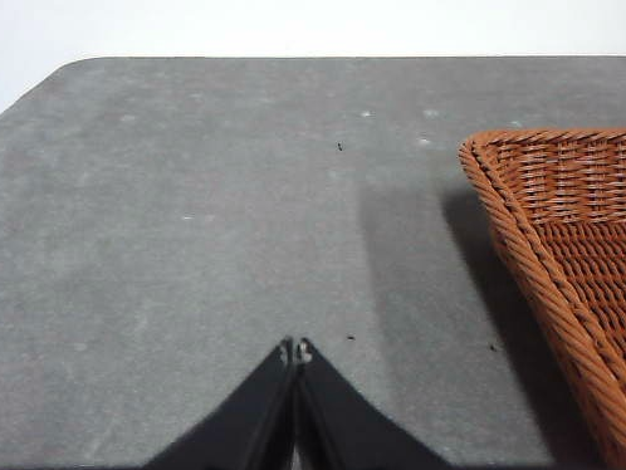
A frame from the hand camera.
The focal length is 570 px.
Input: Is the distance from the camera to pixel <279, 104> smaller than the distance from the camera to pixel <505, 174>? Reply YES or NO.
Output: NO.
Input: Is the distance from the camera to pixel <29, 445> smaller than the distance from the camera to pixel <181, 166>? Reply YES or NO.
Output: YES.
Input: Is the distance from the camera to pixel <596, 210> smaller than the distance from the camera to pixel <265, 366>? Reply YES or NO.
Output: NO.
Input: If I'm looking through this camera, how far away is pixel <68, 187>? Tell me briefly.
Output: Estimated at 43.6 centimeters.
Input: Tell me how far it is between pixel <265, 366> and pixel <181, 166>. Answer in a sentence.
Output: I'd say 37.7 centimeters.
